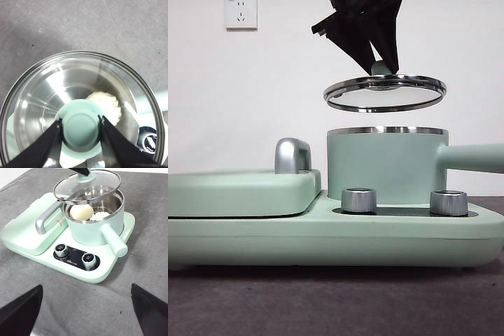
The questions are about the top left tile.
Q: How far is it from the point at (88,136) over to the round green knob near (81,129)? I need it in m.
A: 0.006 m.
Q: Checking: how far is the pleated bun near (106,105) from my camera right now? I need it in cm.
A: 18.0 cm.
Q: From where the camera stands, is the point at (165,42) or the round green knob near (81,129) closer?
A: The round green knob near (81,129).
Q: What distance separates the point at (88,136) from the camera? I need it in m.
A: 0.106 m.
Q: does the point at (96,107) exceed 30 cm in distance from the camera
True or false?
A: False.
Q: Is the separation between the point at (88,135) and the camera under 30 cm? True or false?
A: True.
